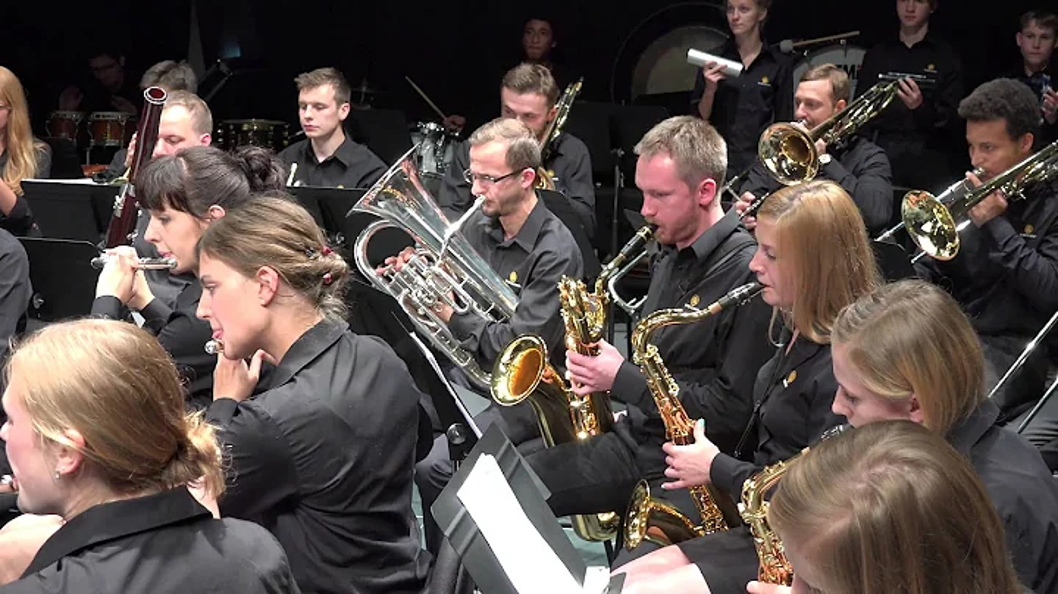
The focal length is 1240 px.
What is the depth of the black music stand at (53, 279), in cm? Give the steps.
Edge pixels: (57, 239), (57, 321)
Real size: about 29.6 cm
Apparent size = 321 - 239 = 82 px
Distance from the camera = focal length * real size / apparent size = 1240 * 29.6 / 82 = 447.6 cm
